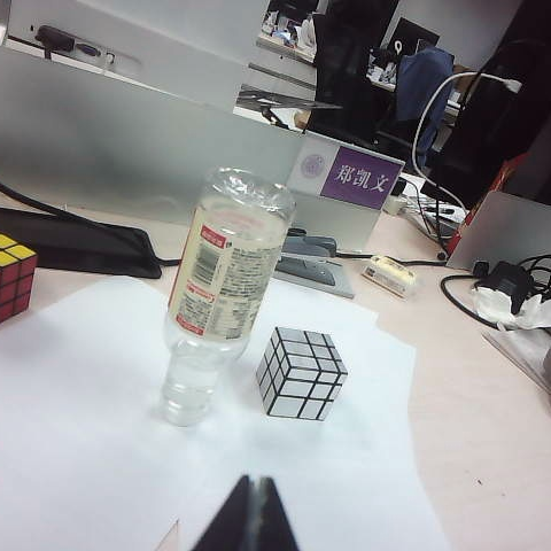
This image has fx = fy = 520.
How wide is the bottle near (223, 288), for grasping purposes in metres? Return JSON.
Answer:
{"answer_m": 0.061}
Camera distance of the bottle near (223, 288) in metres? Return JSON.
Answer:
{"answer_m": 0.339}
